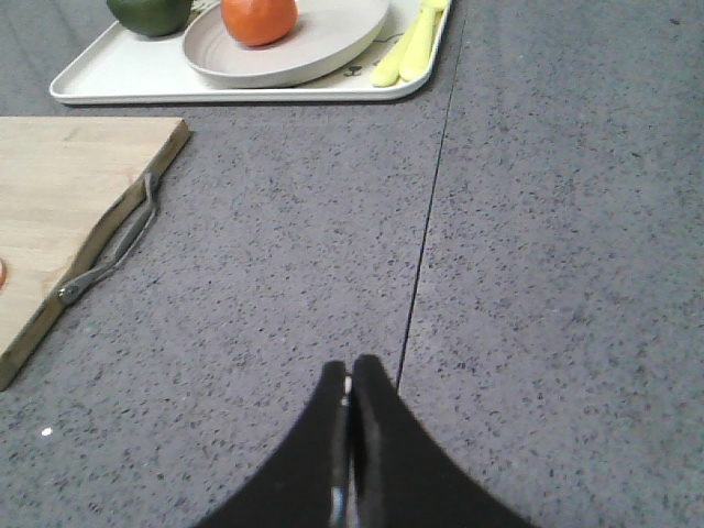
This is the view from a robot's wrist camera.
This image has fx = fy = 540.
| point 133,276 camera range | 35.4 cm. |
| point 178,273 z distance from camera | 34.9 cm. |
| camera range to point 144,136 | 43.7 cm. |
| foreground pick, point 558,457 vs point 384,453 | Point 384,453. |
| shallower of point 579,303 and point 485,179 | Point 579,303. |
